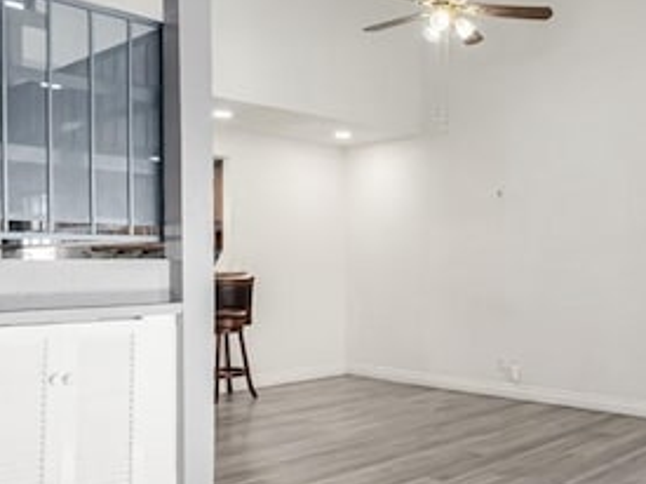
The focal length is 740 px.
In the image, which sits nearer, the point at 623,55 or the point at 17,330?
the point at 17,330

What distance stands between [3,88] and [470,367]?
469cm

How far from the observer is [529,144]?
6217 millimetres

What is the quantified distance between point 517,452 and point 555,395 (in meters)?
1.57

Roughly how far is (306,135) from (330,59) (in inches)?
43.5

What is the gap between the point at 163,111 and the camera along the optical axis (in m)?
3.58

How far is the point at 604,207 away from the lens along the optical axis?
18.5ft

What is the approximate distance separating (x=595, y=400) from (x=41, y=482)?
4.15m

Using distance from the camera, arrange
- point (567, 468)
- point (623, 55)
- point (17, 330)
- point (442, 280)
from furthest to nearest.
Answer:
1. point (442, 280)
2. point (623, 55)
3. point (567, 468)
4. point (17, 330)

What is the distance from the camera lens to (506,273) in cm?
641

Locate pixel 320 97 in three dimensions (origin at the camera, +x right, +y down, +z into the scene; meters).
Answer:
(0.03, -1.20, 6.34)

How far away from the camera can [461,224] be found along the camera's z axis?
6.82m

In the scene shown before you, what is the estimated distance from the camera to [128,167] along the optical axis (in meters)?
3.47

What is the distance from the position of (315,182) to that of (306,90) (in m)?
1.70

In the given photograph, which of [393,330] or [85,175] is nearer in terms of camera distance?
[85,175]

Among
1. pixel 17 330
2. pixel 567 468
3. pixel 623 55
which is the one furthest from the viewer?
pixel 623 55

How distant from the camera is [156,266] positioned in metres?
3.47

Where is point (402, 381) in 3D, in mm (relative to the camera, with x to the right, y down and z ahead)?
(821, 1397, 7337)

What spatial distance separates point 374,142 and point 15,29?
4.70 m

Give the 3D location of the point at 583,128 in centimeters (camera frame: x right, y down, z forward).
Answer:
(214, -94, 579)

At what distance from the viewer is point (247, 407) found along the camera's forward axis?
6401mm

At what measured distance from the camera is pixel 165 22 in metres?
3.55

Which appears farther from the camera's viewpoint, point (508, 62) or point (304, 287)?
point (304, 287)
